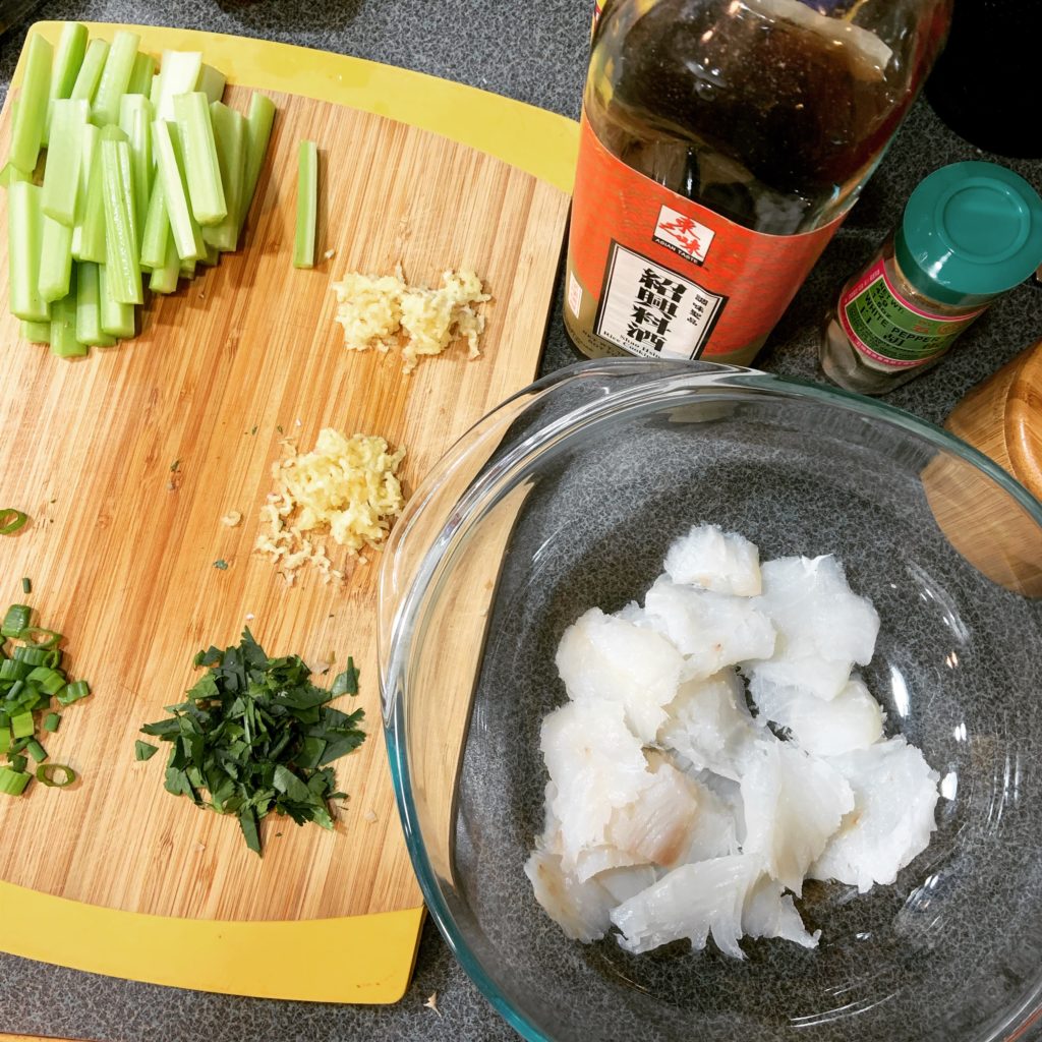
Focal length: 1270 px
Could you tell me the width of the fish fillet chunk at 880,815?
Options: 4 cm | 2 cm
=> 4 cm
Please work out how wide the raw white fish piece at 591,770 is.
Options: 3 cm | 10 cm | 18 cm | 6 cm
=> 3 cm
Planning a pinch grasp: is the minced garlic at 409,312 narrower than the 3 cm finger gap?
Options: No | Yes
=> No
The minced garlic at 409,312 from the raw white fish piece at 591,770, distance?
Options: 18 cm | 5 cm | 9 cm | 2 cm
=> 18 cm
I need to know which is nearer the camera, the bottle label at 671,268 or the minced garlic at 409,312.
Options: the bottle label | the minced garlic
=> the bottle label
